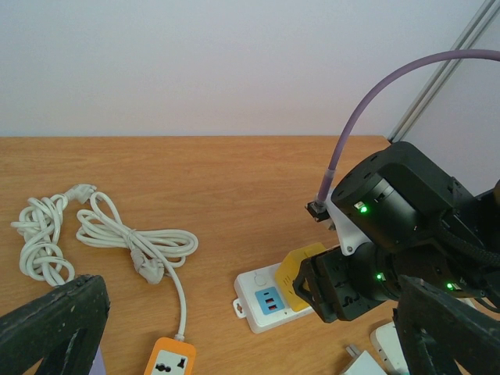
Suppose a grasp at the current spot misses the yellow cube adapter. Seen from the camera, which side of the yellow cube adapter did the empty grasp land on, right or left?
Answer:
Left.
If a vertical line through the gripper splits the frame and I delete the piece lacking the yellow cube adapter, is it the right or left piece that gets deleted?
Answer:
Left.
